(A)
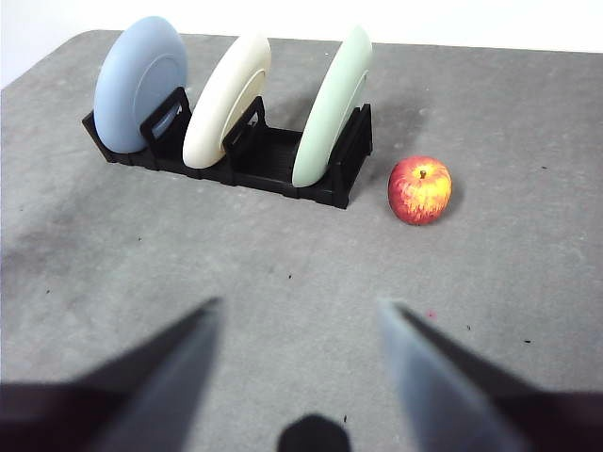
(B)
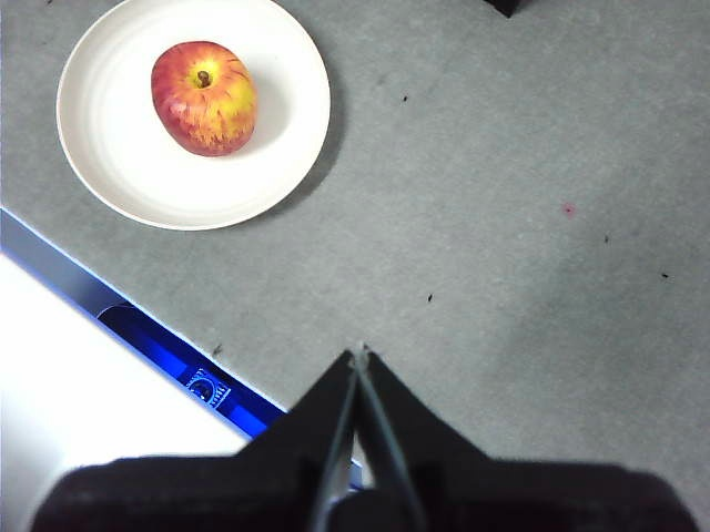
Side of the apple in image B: left.
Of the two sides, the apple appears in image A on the right.
